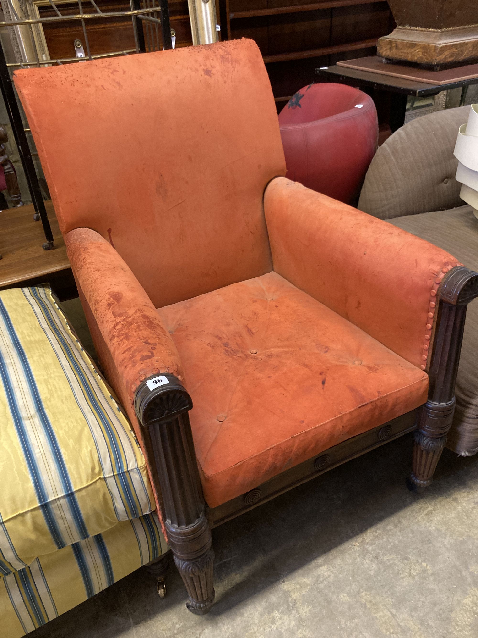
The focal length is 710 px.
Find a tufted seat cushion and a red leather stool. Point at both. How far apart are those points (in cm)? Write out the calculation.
Tufted seat cushion: pixel (271, 378), depth ≈ 159.4 cm
Red leather stool: pixel (329, 138), depth ≈ 225.0 cm
Difference across the image ≈ 73.6 cm
Depth difference = 225.0 − 159.4 = 65.6 cm
Total distance = √(difference across the image² + depth difference²) = √(73.6² + 65.6²) = 98.6 cm
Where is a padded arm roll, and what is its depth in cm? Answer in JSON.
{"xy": [357, 265], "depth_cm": 166.5}
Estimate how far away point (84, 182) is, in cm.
172.6
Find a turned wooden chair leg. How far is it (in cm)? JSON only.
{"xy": [178, 487], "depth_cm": 138.1}
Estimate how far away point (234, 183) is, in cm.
191.5
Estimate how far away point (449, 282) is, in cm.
148.2
